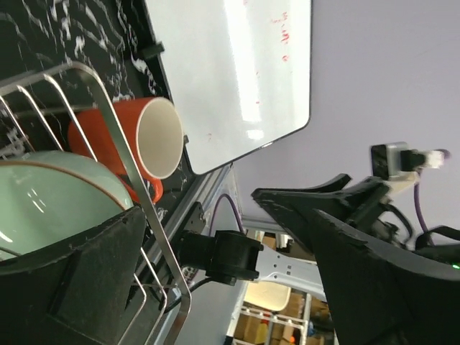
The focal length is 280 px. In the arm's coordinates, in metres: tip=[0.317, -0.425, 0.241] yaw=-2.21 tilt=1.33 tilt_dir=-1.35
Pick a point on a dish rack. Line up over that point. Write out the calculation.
Dish rack: at (88, 73)
Spot straight below the gripper: left of the picture
Gap right in the picture: about 0.007 m
Gap up in the picture: about 0.085 m
Picture right, in the arm's axes = (cos(yaw), sin(yaw)) = (cos(-2.21), sin(-2.21)) = (-0.597, -0.803)
Picture up, in the arm's axes = (-sin(yaw), cos(yaw)) = (0.803, -0.597)
Move = gap right * picture right + gap up * picture up = 0.007 * (-0.597, -0.803) + 0.085 * (0.803, -0.597) = (0.064, -0.056) m
Goal = tip + move = (0.317, -0.425) + (0.064, -0.056) = (0.381, -0.481) m
Distance to move = sqrt(0.064^2 + (-0.056)^2) = 0.085 m
Lined up before moving (within 0.02 m)? 0.085 >= 0.02, so no
